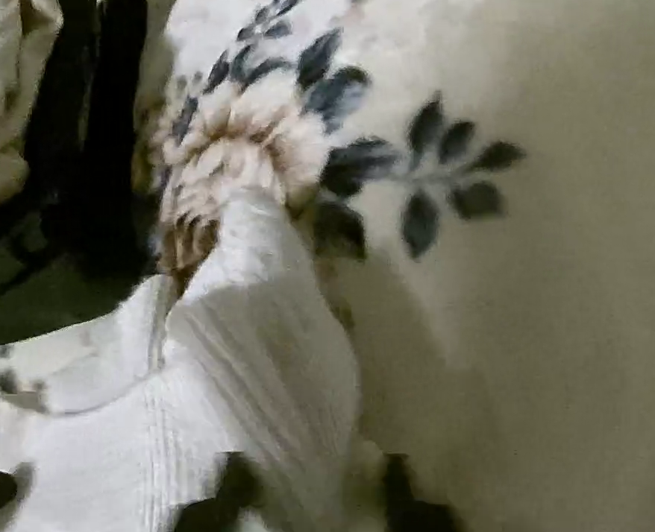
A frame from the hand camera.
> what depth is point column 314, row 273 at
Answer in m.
0.168 m
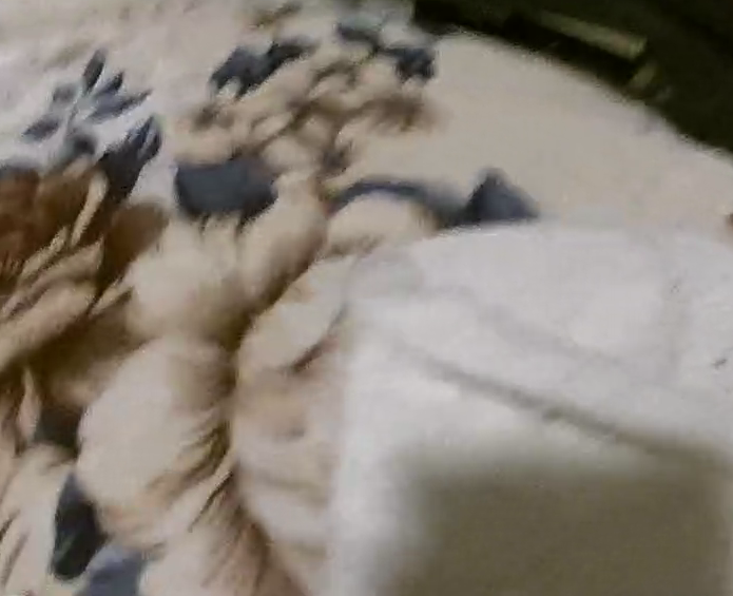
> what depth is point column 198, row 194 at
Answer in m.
0.279 m
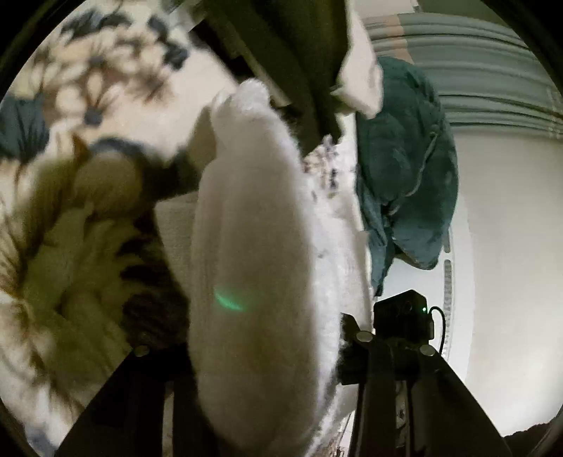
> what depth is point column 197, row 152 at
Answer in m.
0.140 m
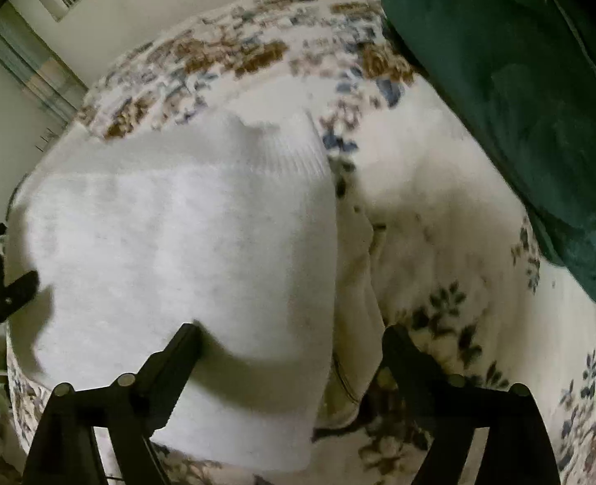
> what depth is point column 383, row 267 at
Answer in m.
0.267 m
